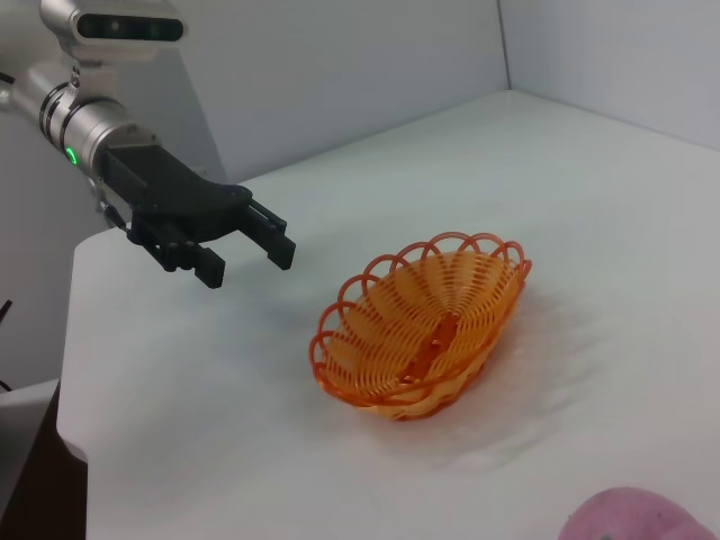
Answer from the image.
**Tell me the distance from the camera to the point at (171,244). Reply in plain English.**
About 43.4 centimeters.

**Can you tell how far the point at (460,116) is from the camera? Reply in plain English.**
88.6 centimeters from the camera.

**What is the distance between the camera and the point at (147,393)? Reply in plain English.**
The depth is 50.1 centimeters.

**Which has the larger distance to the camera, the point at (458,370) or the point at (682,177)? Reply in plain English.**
The point at (682,177), I'd say.

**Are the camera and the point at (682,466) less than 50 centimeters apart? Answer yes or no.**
yes

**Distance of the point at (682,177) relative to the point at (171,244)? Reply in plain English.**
About 42.5 centimeters apart.

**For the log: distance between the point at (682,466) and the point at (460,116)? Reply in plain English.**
My estimate is 63.1 centimeters.

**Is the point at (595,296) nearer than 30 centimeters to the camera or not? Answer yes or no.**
no

